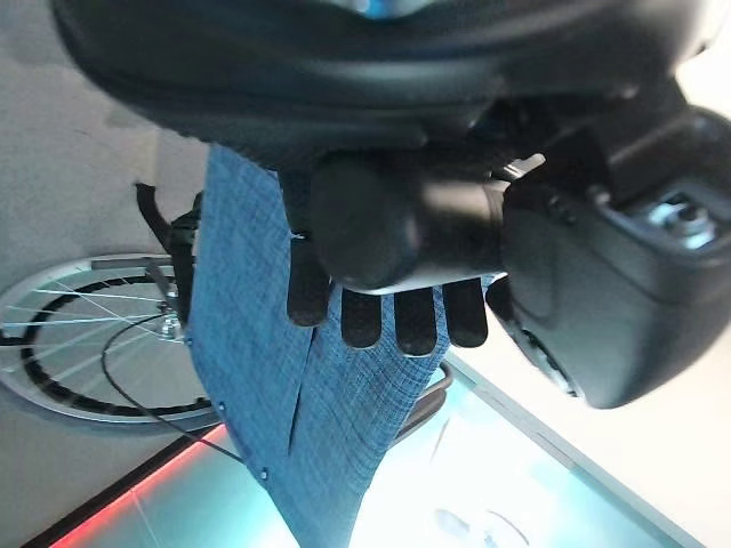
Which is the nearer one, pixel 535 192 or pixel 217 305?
pixel 535 192

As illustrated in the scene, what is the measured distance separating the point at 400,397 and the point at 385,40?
0.216 meters

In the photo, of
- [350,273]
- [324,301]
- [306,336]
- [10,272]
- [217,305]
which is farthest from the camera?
[10,272]

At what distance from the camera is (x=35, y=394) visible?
0.451m

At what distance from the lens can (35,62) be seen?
49.5 cm

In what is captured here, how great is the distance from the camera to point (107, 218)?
0.681 metres

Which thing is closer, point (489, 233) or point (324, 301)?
point (489, 233)

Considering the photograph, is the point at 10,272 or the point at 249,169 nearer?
the point at 249,169

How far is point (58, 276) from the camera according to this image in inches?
24.77

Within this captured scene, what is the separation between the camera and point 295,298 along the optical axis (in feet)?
0.430

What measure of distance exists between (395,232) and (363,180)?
0.012m

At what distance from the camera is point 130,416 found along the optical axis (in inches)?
18.58

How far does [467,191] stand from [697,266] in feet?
0.137

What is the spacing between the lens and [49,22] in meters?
0.485

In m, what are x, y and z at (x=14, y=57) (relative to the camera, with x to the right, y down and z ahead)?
(-0.531, -0.330, 0.475)

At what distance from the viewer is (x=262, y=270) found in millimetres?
322

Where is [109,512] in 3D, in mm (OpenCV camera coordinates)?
(-817, 673, 1014)

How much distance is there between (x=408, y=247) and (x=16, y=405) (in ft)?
2.023

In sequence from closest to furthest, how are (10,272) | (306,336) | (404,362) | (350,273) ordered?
(350,273)
(404,362)
(306,336)
(10,272)

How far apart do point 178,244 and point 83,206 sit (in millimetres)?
232

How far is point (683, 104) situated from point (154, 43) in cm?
7.3

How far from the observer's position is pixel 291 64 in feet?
0.147

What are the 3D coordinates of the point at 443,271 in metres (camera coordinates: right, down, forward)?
(0.014, -0.003, 0.077)
